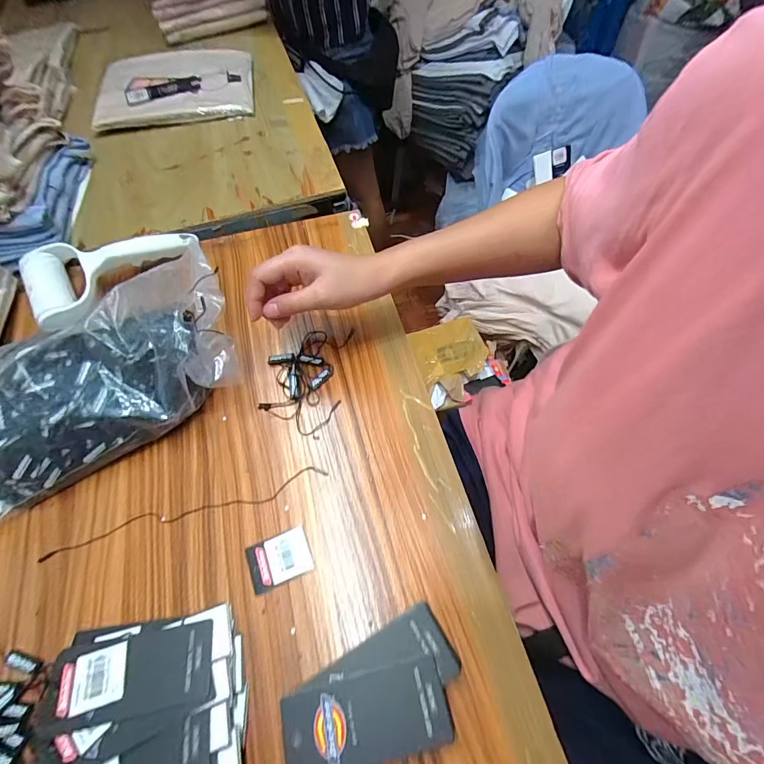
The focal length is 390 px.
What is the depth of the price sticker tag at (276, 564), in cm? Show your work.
Edge pixels: (250, 573), (310, 547)
True size ~ 5.4 cm
Apparent size = sqrt((310 - 250)**2 + (573 - 547)**2) = 65 px
Distance from the camera = focal length * true size / apparent size = 390 * 5.4 / 65 = 32.4 cm
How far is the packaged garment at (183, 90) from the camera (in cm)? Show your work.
Edge pixels: (97, 97), (253, 79)
True size ~ 26.9 cm
Apparent size = sqrt((253 - 97)**2 + (97 - 79)**2) = 157 px
Distance from the camera = focal length * true size / apparent size = 390 * 26.9 / 157 = 66.8 cm
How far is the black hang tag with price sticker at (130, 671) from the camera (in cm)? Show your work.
Edge pixels: (46, 691), (211, 662)
True size ~ 12.0 cm
Apparent size = sqrt((211 - 46)**2 + (691 - 662)**2) = 168 px
Distance from the camera = focal length * true size / apparent size = 390 * 12.0 / 168 = 27.9 cm
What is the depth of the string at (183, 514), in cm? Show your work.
Edge pixels: (39, 558), (327, 476)
True size ~ 26.4 cm
Apparent size = sqrt((327 - 39)**2 + (558 - 476)**2) = 299 px
Distance from the camera = focal length * true size / apparent size = 390 * 26.4 / 299 = 34.4 cm
